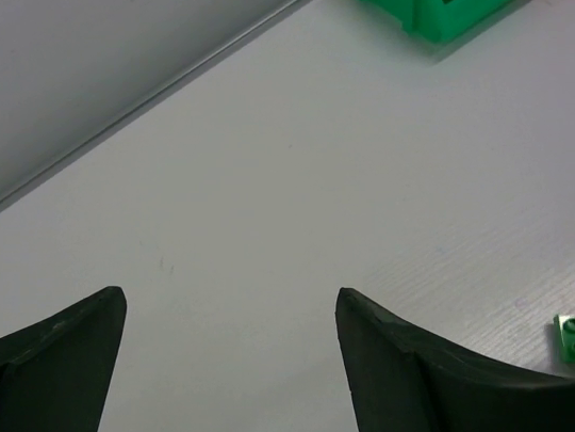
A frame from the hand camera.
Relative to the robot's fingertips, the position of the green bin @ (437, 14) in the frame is higher.
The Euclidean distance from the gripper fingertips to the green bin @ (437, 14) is 39.8 centimeters.
